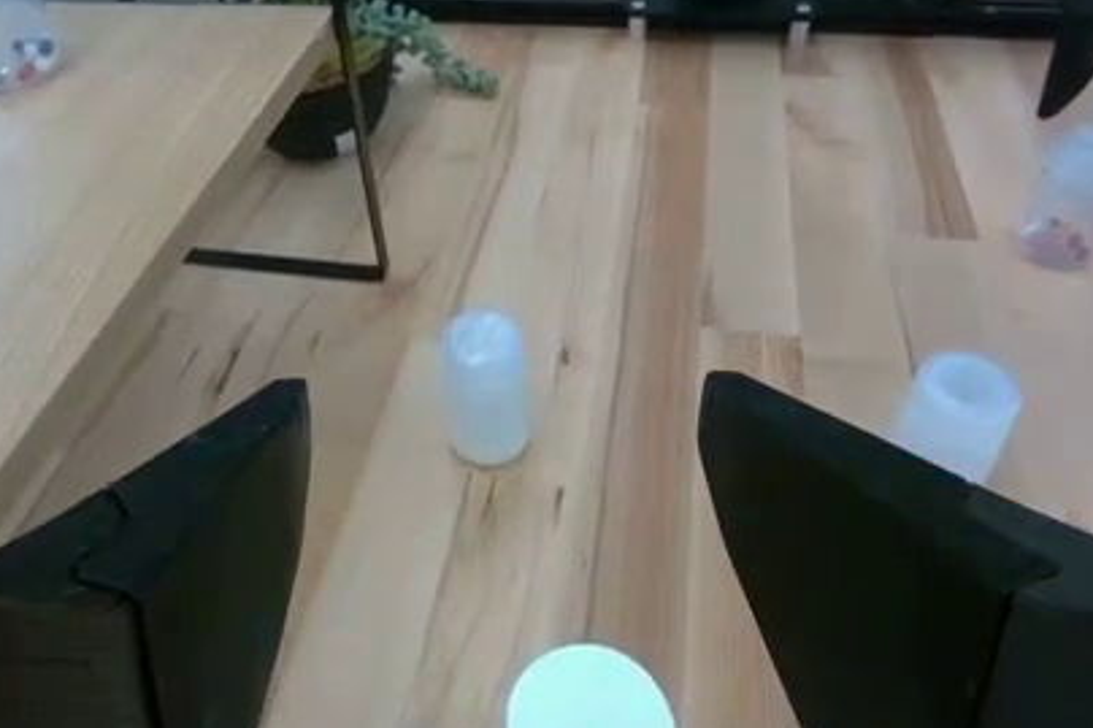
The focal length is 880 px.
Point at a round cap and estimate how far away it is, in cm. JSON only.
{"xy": [585, 696], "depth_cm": 20.6}
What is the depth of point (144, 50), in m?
0.348
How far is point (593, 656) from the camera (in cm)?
21.2
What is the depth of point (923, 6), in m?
0.585
